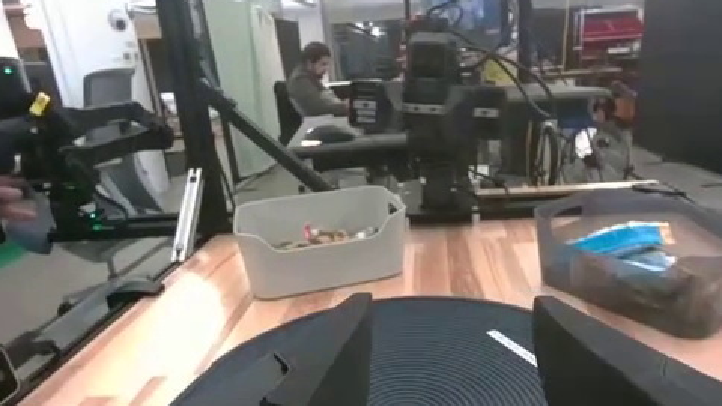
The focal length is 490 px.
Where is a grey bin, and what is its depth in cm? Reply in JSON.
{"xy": [288, 272], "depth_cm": 53.9}
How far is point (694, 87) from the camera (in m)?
4.119
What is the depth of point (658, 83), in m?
4.520
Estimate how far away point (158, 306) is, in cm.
55.2
